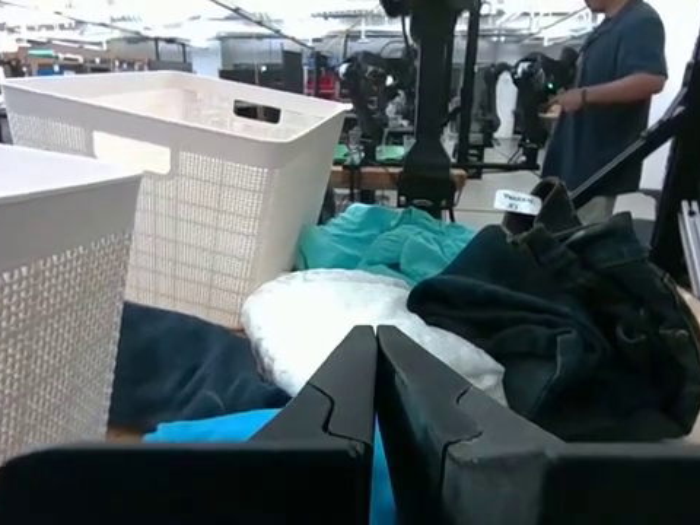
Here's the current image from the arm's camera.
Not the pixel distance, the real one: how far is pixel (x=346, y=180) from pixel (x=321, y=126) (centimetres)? As the crow flies, pixel (x=346, y=180) to pixel (x=321, y=126) is 144.3cm.
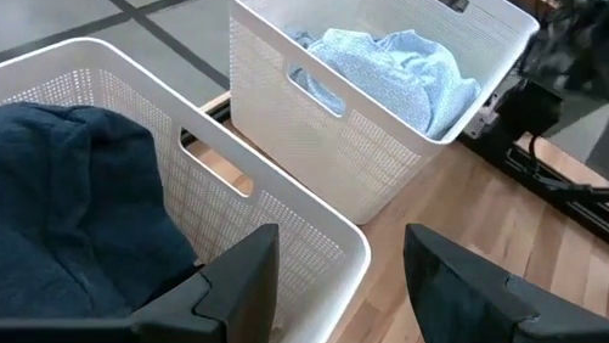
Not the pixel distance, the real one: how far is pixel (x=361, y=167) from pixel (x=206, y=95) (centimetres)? As the crow flies, pixel (x=361, y=167) to pixel (x=206, y=95) is 155.1cm.
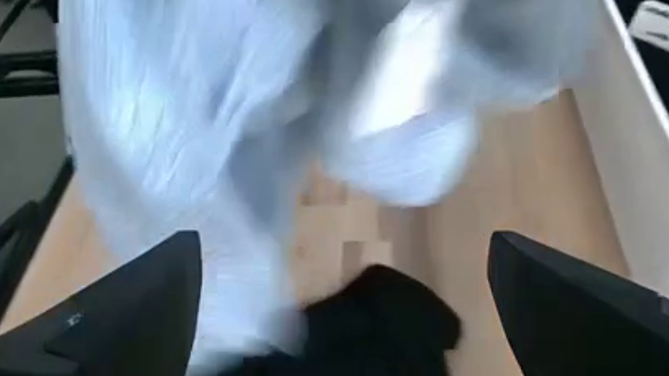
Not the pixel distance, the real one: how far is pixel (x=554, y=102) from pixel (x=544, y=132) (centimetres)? As the crow flies, pixel (x=554, y=102) to pixel (x=544, y=132) is 4.2cm.
